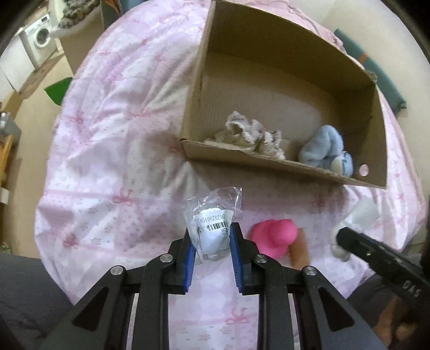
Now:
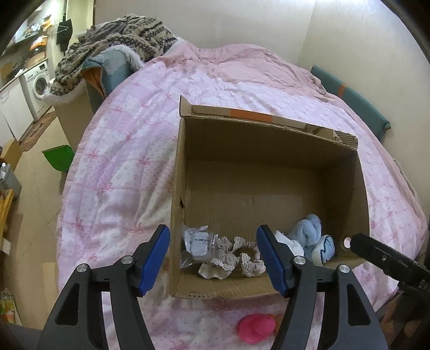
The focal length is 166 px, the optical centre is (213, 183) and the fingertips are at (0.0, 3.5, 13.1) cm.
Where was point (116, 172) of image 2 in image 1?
[128, 66]
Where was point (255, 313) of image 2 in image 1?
[270, 219]
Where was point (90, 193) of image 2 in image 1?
[97, 85]
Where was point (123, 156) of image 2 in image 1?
[137, 55]
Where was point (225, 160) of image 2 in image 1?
[246, 57]
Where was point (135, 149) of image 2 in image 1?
[151, 49]
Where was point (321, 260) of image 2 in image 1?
[342, 169]
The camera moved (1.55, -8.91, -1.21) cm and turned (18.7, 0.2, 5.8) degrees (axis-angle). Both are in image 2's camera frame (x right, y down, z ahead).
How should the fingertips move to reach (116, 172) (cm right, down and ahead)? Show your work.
Same point in image 1: (128, 66)
Lens distortion: too large to triangulate
Depth ≈ 26.9 cm
Right of the camera ≈ -17.8 cm
Down from the camera ≈ -1.9 cm
Offset = (right, down, depth) - fingertips = (-17.8, -1.9, 26.9) - (0.0, 3.5, 13.1) = (-17.8, -5.4, 13.8) cm
Between the fingers? no
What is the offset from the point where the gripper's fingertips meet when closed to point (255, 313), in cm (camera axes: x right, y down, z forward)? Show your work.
Same point in image 1: (270, 219)
Lens distortion: too large to triangulate
Depth ≈ 16.9 cm
Right of the camera ≈ 5.8 cm
Down from the camera ≈ 17.8 cm
Offset = (right, down, depth) - fingertips = (5.8, 17.8, 16.9) - (0.0, 3.5, 13.1) = (5.8, 14.3, 3.8) cm
Between the fingers? no
